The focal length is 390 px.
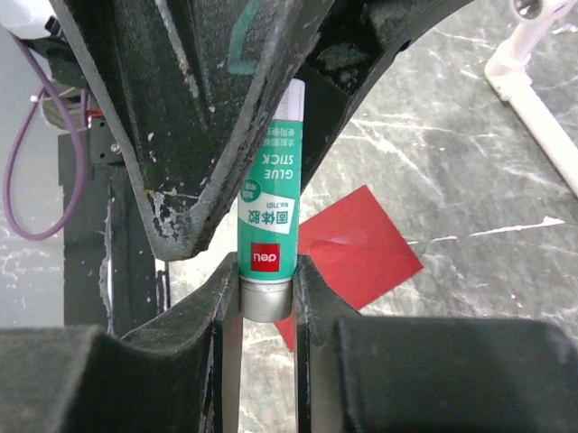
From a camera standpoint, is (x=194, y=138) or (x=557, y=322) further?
(x=557, y=322)

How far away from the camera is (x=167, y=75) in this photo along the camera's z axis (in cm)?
8.9

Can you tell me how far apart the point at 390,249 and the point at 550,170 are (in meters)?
0.20

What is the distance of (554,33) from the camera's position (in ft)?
1.51

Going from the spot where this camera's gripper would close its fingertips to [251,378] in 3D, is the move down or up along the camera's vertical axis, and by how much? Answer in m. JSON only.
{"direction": "down", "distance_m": 0.150}

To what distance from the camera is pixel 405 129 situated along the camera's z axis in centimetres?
45.0

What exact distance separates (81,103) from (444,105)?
17.09 inches

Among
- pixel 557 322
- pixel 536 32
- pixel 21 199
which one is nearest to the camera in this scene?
pixel 536 32

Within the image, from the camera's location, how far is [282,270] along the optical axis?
0.12 meters

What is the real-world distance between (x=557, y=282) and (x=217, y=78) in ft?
1.46

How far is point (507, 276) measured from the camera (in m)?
0.41

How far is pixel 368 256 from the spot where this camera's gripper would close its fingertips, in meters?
0.29

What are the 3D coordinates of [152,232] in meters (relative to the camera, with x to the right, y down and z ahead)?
(-0.035, 0.004, 0.100)

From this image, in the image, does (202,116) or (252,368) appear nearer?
(202,116)

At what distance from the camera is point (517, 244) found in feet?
1.36

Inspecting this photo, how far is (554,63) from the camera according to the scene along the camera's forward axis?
1.485 ft

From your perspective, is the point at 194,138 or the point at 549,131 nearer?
the point at 194,138

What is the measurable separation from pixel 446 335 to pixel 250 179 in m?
0.09

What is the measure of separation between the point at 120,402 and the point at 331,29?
119mm

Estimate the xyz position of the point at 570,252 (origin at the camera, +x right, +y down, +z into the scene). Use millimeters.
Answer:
(295, 37, 408)

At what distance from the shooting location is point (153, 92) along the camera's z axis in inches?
3.60

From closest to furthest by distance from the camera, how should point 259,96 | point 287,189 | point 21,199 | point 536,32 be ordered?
point 259,96 → point 287,189 → point 536,32 → point 21,199

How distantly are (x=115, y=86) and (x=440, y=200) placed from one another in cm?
39.7

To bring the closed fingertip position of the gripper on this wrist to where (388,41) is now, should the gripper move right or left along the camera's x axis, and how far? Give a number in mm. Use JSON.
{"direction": "right", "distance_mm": 37}

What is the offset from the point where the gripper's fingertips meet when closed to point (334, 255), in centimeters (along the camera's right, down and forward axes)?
(5.5, 2.4, 27.4)

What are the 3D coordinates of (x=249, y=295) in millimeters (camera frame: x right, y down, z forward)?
(-12, 25, 123)

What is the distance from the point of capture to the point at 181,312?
0.297 feet
